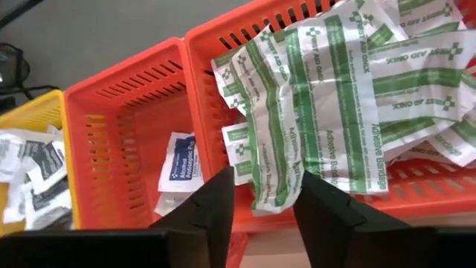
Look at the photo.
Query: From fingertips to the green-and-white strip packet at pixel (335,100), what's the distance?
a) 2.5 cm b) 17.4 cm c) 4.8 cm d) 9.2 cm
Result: c
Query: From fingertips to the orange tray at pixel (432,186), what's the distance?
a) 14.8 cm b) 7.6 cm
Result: b
